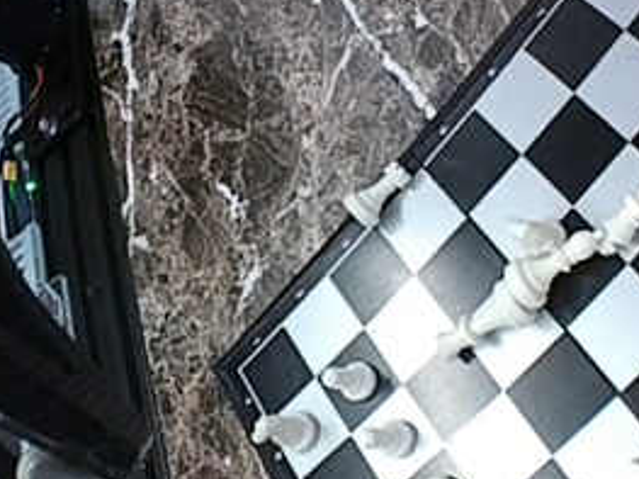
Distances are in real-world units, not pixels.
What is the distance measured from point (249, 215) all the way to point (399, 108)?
3.91 inches

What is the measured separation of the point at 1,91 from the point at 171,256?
269 mm

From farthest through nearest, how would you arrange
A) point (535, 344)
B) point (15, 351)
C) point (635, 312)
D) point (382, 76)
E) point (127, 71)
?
1. point (127, 71)
2. point (382, 76)
3. point (535, 344)
4. point (635, 312)
5. point (15, 351)

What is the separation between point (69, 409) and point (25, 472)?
0.044ft

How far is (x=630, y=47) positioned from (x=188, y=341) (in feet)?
0.866

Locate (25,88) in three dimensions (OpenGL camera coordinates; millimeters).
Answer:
(-218, 111, -586)

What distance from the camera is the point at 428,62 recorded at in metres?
0.377

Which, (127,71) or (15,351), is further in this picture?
(127,71)

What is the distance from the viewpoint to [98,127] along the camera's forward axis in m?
0.533

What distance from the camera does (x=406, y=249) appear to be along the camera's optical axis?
34.4cm

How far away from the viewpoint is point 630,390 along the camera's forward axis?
0.896 ft

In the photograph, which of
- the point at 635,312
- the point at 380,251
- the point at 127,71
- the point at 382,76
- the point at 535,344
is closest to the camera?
the point at 635,312

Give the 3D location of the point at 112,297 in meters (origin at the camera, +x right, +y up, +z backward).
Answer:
(-0.121, -0.035, -0.481)

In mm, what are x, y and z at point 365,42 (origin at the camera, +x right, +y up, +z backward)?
(24, 96, -402)

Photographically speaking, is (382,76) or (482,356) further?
(382,76)

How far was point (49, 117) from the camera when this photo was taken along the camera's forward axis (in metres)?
0.555

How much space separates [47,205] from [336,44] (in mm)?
246

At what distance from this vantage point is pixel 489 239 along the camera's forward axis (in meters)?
0.321

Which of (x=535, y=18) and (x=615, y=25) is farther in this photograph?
(x=535, y=18)

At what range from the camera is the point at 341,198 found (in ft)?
1.291

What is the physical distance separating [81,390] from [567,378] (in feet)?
0.725

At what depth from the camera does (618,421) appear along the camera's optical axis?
0.273 meters

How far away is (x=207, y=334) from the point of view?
42.9 centimetres
